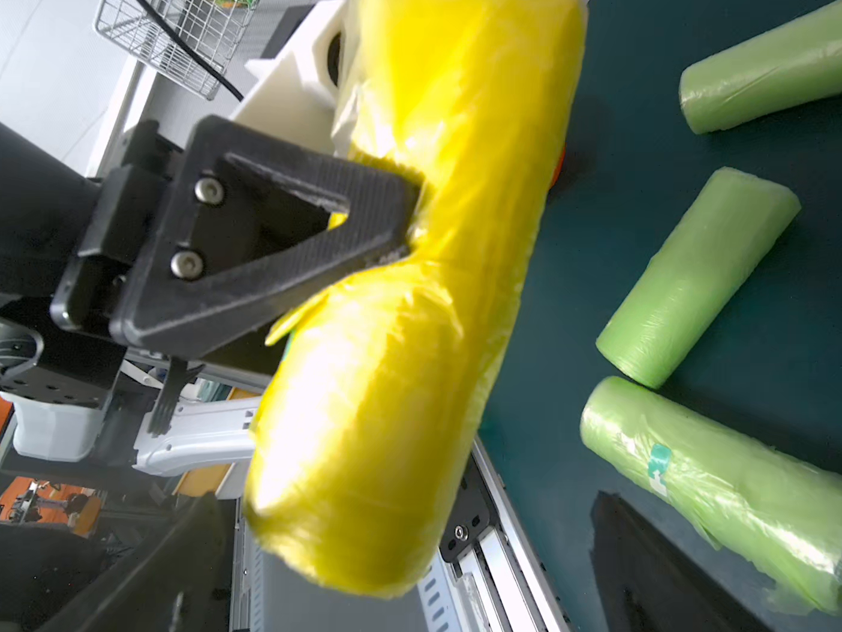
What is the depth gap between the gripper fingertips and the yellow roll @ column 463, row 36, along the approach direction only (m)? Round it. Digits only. 0.03
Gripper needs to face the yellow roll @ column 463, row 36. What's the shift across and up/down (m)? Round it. 0.01 right, 0.09 up
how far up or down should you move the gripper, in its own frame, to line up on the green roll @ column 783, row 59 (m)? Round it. 0.10 up
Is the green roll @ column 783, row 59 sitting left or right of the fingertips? right
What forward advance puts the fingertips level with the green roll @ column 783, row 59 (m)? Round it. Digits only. 0.25
